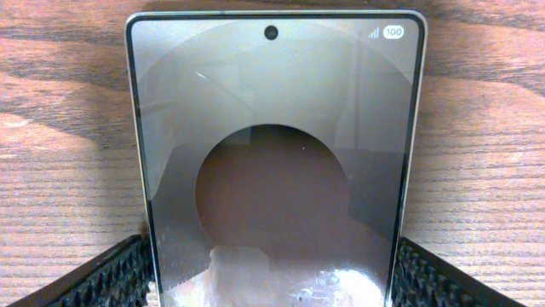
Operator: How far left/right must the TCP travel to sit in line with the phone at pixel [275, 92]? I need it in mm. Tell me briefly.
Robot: Roughly 1 mm to the right.
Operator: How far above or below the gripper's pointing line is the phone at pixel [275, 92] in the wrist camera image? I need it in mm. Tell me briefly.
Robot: Go 54 mm up.
